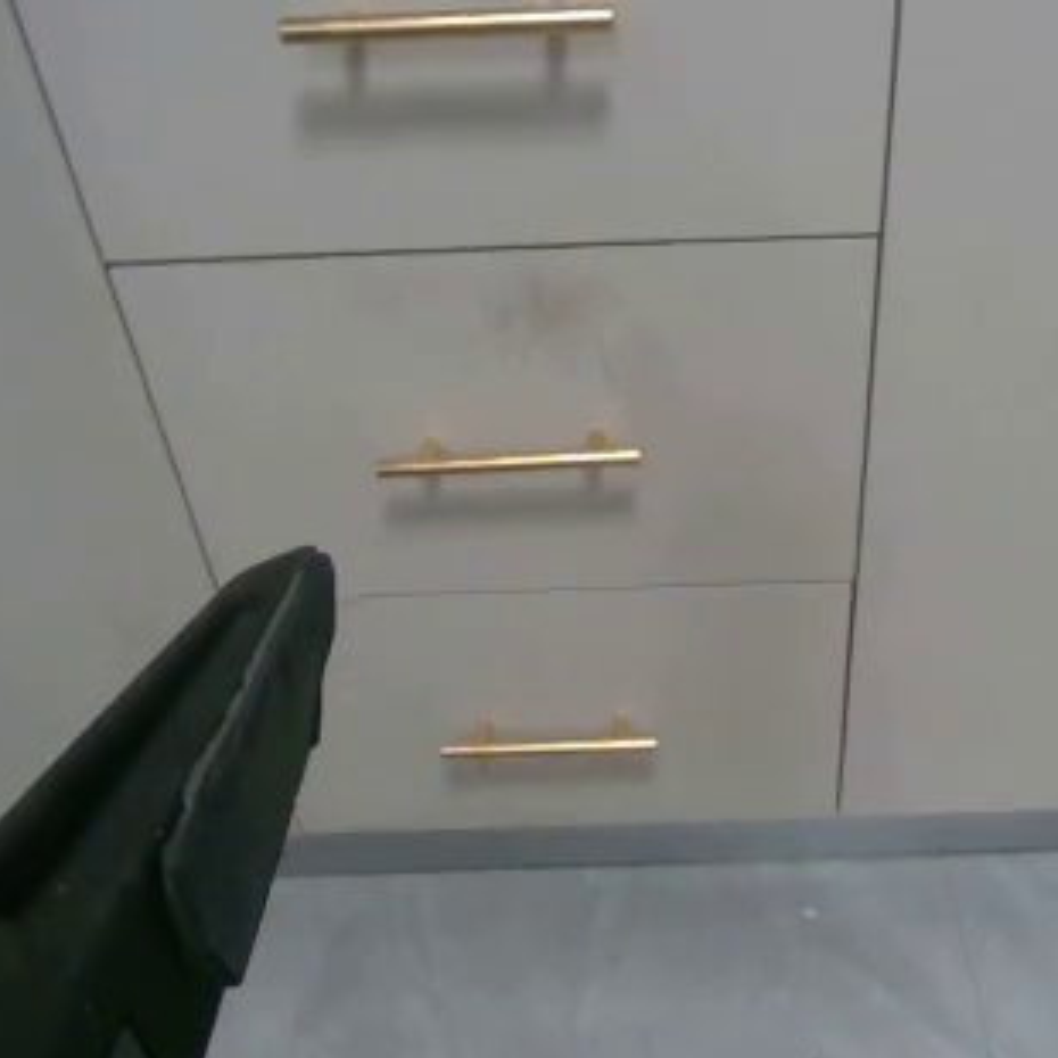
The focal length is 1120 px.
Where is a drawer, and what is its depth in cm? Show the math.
Pixel: (691, 124)
Endpoints: (63, 131), (882, 131)
Size in the image = 882 - 63 = 819 px
True size: about 41.3 cm
Depth = focal length * true size / size in the image = 1120 * 41.3 / 819 = 56.5 cm
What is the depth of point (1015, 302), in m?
0.65
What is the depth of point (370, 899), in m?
0.93
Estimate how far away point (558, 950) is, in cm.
89.5
